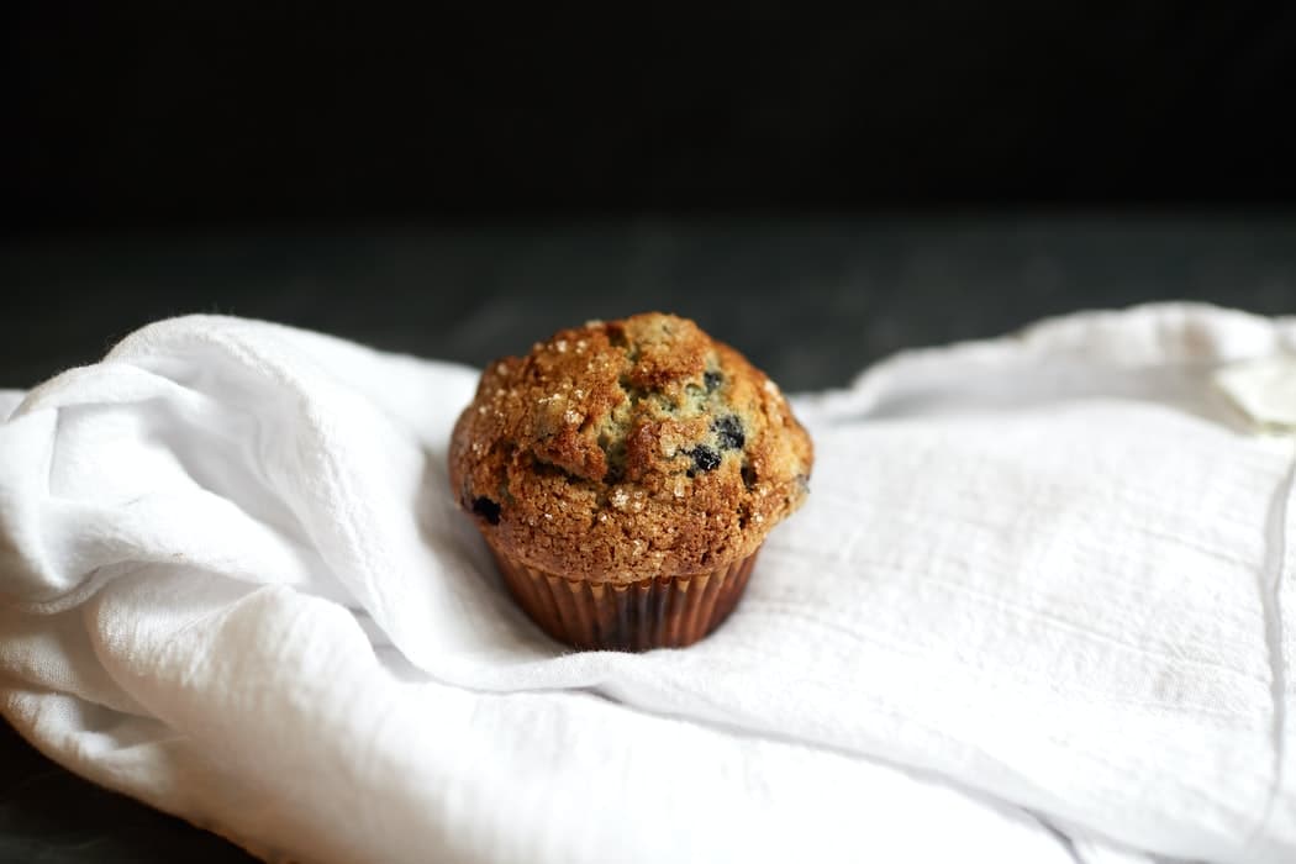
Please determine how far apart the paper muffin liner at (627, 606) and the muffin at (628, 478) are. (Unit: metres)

0.033 m

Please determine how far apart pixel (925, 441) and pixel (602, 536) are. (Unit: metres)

0.112 m

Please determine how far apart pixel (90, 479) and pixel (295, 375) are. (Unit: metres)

0.048 m

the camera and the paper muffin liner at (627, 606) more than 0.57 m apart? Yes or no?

no

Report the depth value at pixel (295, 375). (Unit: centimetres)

35.1 cm

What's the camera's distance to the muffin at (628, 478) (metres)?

0.347 m

